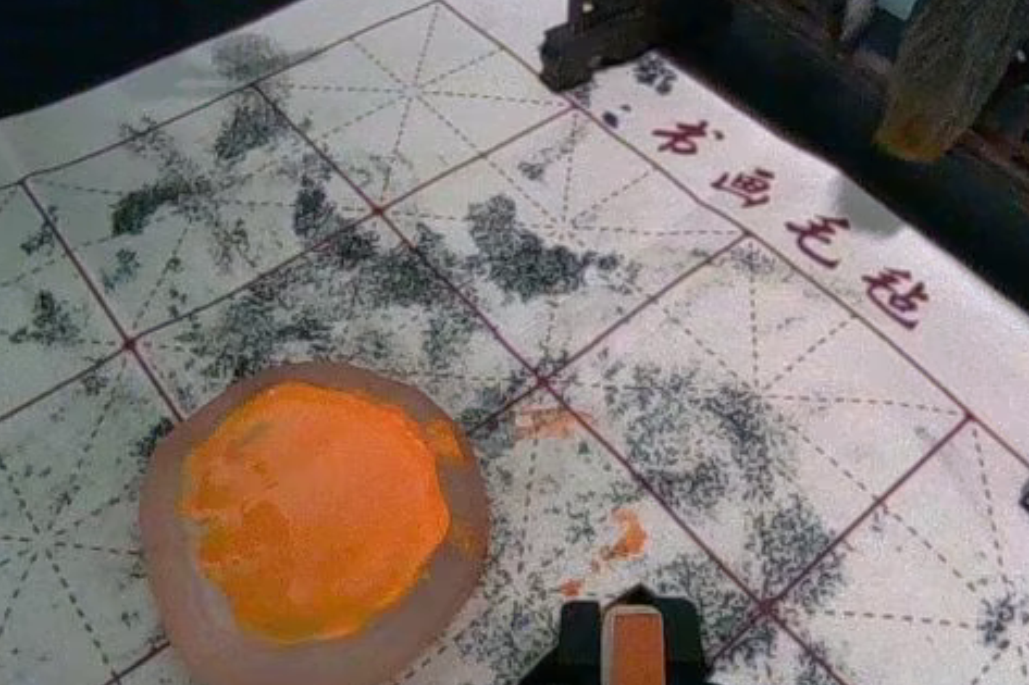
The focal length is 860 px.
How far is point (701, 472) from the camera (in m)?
0.264
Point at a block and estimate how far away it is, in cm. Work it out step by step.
Position in the image: (636, 666)
Edge pixels: (601, 669), (666, 669)
Span in pixels = 666 - 601 = 65 px
Actual span ~ 1.1 cm
Distance = focal length * actual span / span in pixels = 860 * 1.1 / 65 = 14.6 cm
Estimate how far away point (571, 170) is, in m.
0.340
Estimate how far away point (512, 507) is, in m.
0.257
